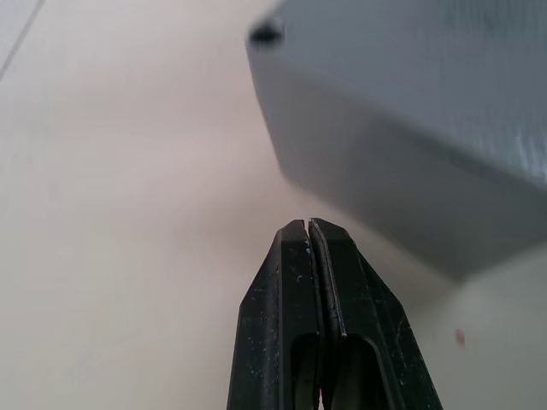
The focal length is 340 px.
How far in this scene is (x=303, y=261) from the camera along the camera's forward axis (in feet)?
0.228

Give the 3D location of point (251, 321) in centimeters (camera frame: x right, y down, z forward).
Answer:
(-0.4, 2.1, 6.1)

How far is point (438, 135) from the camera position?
0.064m

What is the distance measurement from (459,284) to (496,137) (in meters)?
0.056

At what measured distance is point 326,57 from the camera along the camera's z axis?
2.77 inches

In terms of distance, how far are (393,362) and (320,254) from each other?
0.025 m

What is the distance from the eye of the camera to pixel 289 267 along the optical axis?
0.068 m

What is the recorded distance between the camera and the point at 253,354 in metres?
0.056

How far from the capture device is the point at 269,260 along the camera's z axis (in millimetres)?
74

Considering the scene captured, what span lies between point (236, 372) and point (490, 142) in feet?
0.196

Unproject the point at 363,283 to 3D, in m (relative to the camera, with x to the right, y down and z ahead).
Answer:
(0.017, 0.015, 0.065)

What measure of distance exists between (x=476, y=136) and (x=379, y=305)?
36 millimetres

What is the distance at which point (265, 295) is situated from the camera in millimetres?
66

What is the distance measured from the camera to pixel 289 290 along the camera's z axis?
0.063 meters

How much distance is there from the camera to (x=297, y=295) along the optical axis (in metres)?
0.062

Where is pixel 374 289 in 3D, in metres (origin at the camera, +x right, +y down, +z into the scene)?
(0.019, 0.016, 0.064)

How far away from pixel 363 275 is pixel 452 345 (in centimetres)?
5.1
